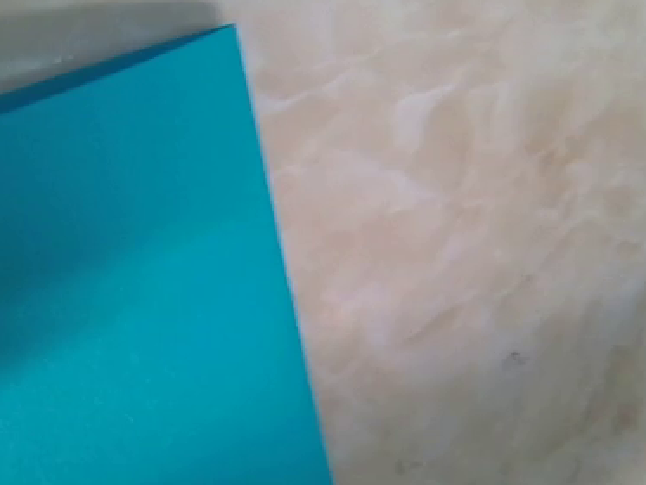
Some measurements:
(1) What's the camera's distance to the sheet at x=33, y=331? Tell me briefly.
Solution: Looks like 0.11 m.
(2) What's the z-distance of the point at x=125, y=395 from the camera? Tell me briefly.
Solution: Close to 0.13 m.
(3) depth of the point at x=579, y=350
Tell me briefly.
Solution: Estimated at 0.26 m.
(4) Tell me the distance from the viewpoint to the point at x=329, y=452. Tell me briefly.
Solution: 0.18 m or so.
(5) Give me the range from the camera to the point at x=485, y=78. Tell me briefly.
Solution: About 0.18 m.
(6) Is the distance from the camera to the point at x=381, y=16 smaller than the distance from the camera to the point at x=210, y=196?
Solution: no
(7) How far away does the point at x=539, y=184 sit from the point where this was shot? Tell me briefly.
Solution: Around 0.21 m.
